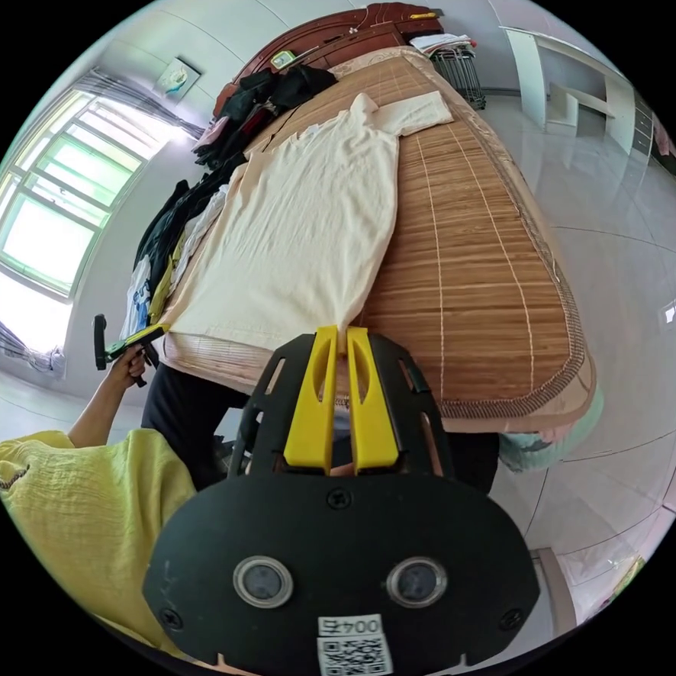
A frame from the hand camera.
Operator: Find the depth of pixel [512, 341].
[1] 5 inches
[2] 24 inches
[3] 2 inches
[4] 11 inches
Robot: 1
Operator: Work out how far pixel [463, 406] is from the camera's viewpoint.
[1] 6 inches
[2] 9 inches
Robot: 1
Operator: the depth at pixel [496, 420]?
[1] 5 inches
[2] 4 inches
Robot: 1
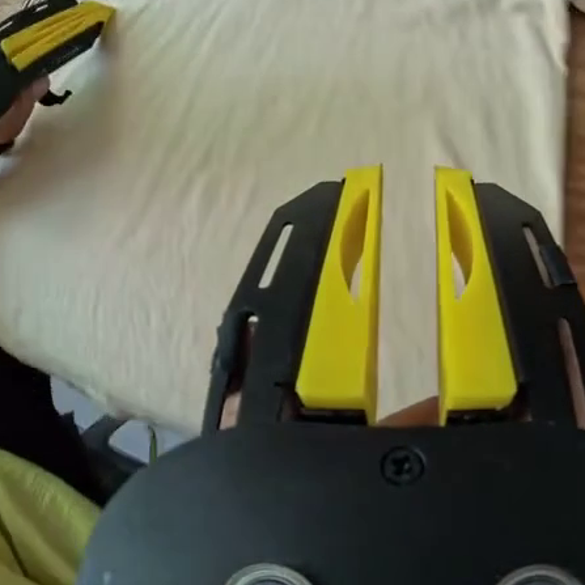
Operator: Find the depth of pixel [395, 88].
[1] 4 inches
[2] 9 inches
Robot: 2
Operator: Work out how far pixel [381, 67] is from the camera's viewpoint.
[1] 9 inches
[2] 5 inches
Robot: 1
Operator: the depth at pixel [486, 297]?
[1] 3 inches
[2] 6 inches
[3] 11 inches
[4] 1 inch
Robot: 1
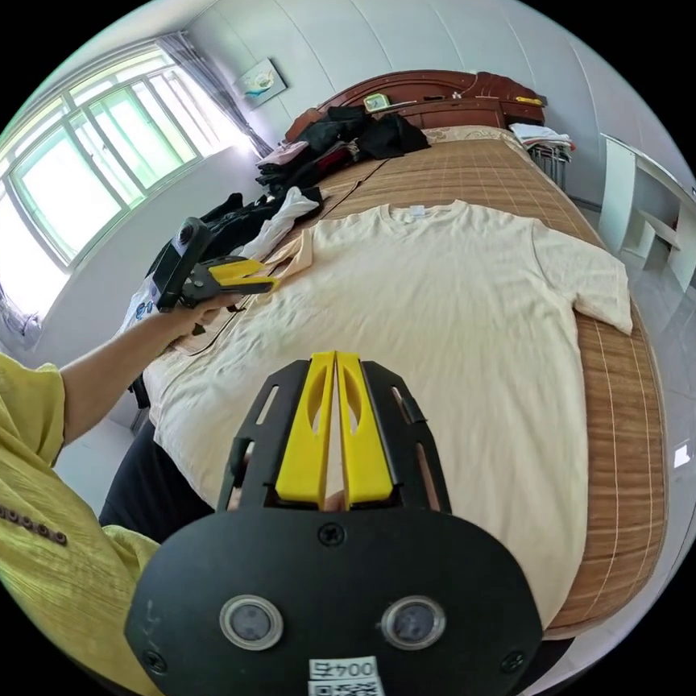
Operator: Find the depth of pixel [380, 400].
[1] 7 inches
[2] 3 inches
[3] 15 inches
[4] 2 inches
Robot: 2
Operator: Work out how far pixel [409, 363] is from the camera's viewpoint.
[1] 6 inches
[2] 11 inches
Robot: 2
Operator: the depth at pixel [457, 183]?
[1] 5 inches
[2] 14 inches
[3] 23 inches
[4] 8 inches
Robot: 3
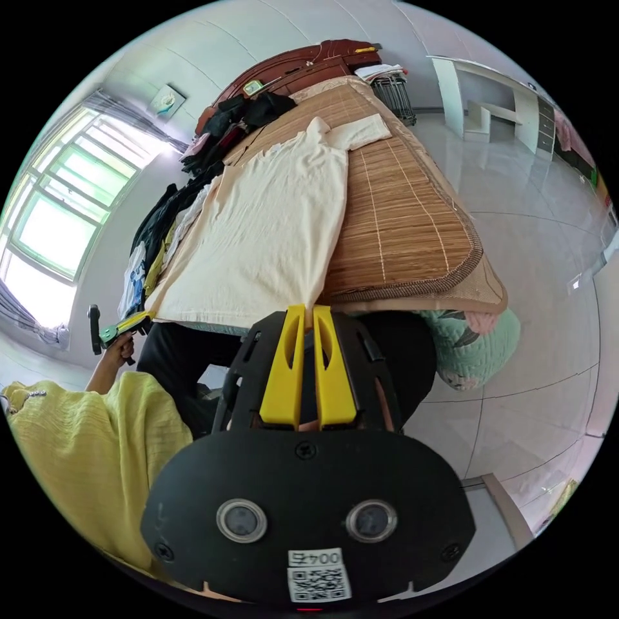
Operator: Find the depth of pixel [191, 187].
[1] 29 inches
[2] 15 inches
Robot: 1
Operator: Work out how far pixel [441, 255] is from the camera's viewpoint.
[1] 1 inch
[2] 6 inches
[3] 2 inches
[4] 3 inches
Robot: 2
Operator: the depth at pixel [425, 215]?
[1] 4 inches
[2] 1 inch
[3] 2 inches
[4] 8 inches
Robot: 4
